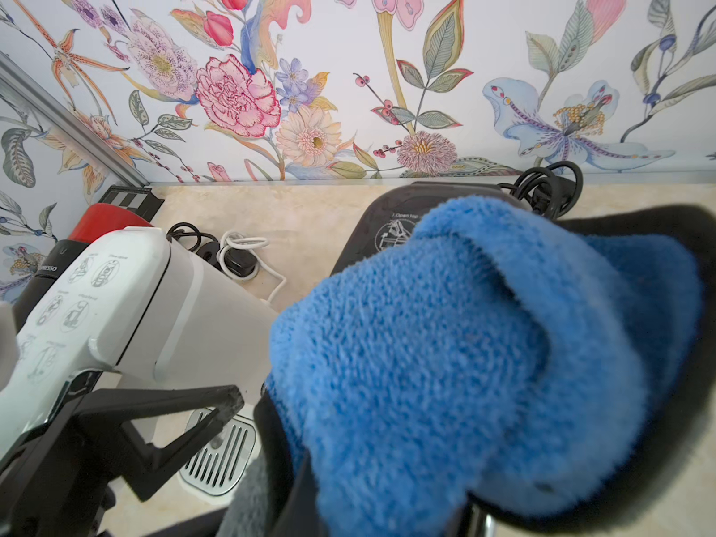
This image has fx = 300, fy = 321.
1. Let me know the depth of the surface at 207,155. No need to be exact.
Roughly 60 cm
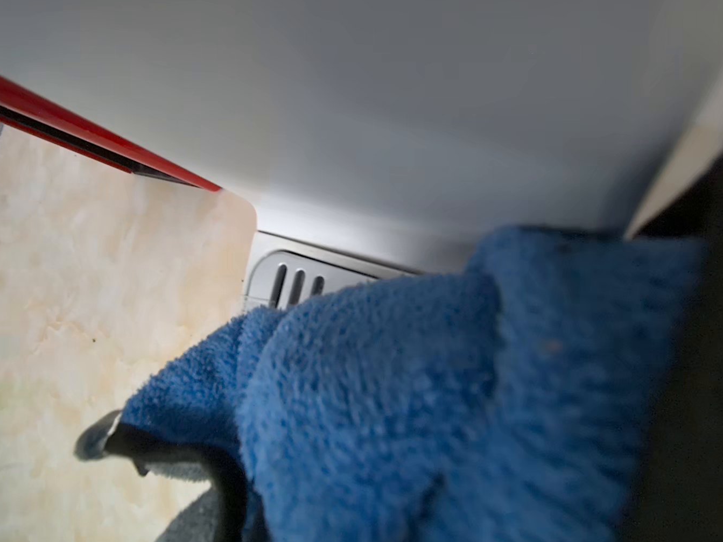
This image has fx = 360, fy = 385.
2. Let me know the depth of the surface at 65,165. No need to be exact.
Roughly 29 cm
